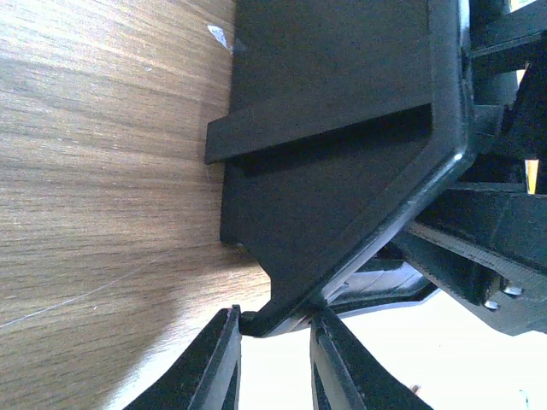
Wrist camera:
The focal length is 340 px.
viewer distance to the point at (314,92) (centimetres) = 8.8
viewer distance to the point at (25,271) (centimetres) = 7.3
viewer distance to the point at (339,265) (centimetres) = 7.7
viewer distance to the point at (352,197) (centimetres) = 8.1
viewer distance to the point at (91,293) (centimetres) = 8.3
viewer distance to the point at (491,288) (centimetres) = 10.0
